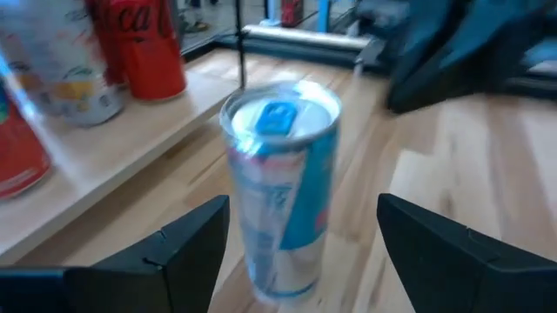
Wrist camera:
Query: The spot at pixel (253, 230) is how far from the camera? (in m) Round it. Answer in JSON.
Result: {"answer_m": 0.15}
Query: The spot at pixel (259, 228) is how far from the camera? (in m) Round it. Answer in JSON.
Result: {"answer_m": 0.14}
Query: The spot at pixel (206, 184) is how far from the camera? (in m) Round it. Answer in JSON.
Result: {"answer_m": 0.28}
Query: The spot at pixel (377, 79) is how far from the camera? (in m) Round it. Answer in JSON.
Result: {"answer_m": 0.47}
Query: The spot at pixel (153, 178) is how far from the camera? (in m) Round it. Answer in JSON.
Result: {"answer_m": 0.29}
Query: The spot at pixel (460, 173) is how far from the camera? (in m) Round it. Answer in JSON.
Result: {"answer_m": 0.29}
